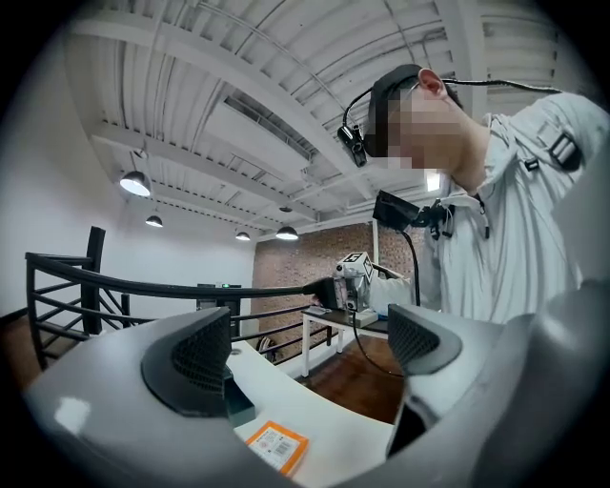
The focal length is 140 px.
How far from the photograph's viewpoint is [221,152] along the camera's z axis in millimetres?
2020

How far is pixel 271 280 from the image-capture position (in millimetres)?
5634

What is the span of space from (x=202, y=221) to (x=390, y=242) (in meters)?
6.372

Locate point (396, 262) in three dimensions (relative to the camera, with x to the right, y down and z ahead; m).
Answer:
(2.049, 0.451, 2.961)

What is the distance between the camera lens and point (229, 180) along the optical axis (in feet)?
8.162

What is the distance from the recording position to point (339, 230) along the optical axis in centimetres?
399.0

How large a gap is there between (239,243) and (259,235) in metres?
1.085

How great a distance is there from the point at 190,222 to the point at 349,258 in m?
6.178

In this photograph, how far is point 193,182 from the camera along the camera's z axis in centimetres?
283.4

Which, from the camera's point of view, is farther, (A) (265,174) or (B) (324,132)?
(A) (265,174)

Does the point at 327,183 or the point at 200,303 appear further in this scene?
the point at 200,303

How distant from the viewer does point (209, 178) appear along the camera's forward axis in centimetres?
277.0

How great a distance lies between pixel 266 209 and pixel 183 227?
3.337 meters

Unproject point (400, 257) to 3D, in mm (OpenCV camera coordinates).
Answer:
(2118, 339, 2916)

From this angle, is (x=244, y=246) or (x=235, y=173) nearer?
(x=235, y=173)

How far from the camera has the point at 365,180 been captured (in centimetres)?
278.8

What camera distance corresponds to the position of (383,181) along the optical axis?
2826mm

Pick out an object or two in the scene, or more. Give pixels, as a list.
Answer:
- box [237,399]
- pack [276,445]
